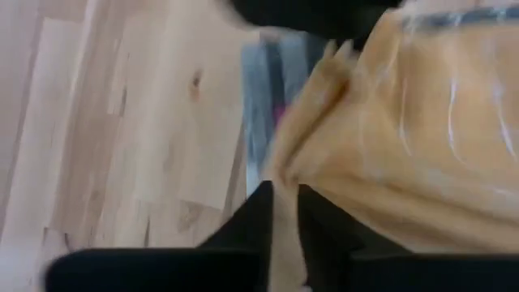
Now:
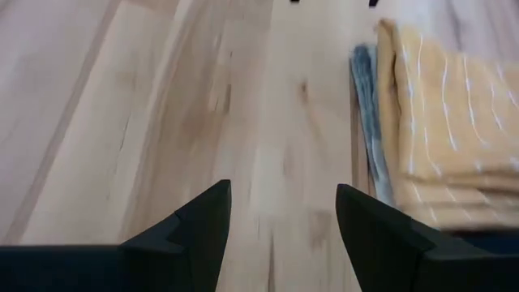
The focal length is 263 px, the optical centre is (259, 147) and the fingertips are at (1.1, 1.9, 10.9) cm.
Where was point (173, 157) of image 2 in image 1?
[83, 153]
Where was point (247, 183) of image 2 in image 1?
[133, 174]
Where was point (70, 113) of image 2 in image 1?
[21, 125]
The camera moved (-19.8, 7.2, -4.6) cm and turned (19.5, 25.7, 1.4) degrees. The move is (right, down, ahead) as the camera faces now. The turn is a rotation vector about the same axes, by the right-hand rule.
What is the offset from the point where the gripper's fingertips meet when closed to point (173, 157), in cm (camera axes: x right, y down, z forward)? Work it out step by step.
Same point in image 1: (83, 153)
Lens distortion: small
Without the rotation = (83, 153) rotated by (-19.5, -25.7, -1.4) degrees = (-229, 297)
Disparity in x = -229 - 173 = -402 px
Pixels from centre = -229 - 259 = -488 px
Depth = (focal length * move right - pixels from centre * move ahead) / disparity = (263 * (-19.8) - (-488) * (-4.6)) / (-402) = (-5207.4 - 2244.8) / (-402) = -7452.2 / (-402) = 18.5 cm
Right of the camera = (x - centre x) * depth / focal length = (173 - 259) * 18.5 / 263 = -6.0 cm
Down from the camera = (y - centre y) * depth / focal length = (157 - 147) * 18.5 / 263 = 0.7 cm
Offset = (right, down, depth) - fingertips = (-6.0, 0.7, 18.5) - (1.1, 1.9, 10.9) = (-7.1, -1.2, 7.6) cm
Would the fingertips close on that exact spot? no
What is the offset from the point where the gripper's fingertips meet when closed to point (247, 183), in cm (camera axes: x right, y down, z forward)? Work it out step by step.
Same point in image 1: (133, 174)
Lens distortion: small
Without the rotation = (133, 174) rotated by (-19.5, -25.7, -1.4) degrees = (-106, 320)
Disparity in x = -106 - 247 = -353 px
Pixels from centre = -106 - 259 = -365 px
Depth = (focal length * move right - pixels from centre * move ahead) / disparity = (263 * (-19.8) - (-365) * (-4.6)) / (-353) = (-5207.4 - 1679) / (-353) = -6886.4 / (-353) = 19.5 cm
Right of the camera = (x - centre x) * depth / focal length = (247 - 259) * 19.5 / 263 = -0.9 cm
Down from the camera = (y - centre y) * depth / focal length = (183 - 147) * 19.5 / 263 = 2.7 cm
Offset = (right, down, depth) - fingertips = (-0.9, 2.7, 19.5) - (1.1, 1.9, 10.9) = (-2.0, 0.8, 8.6) cm
Would the fingertips close on that exact spot? no
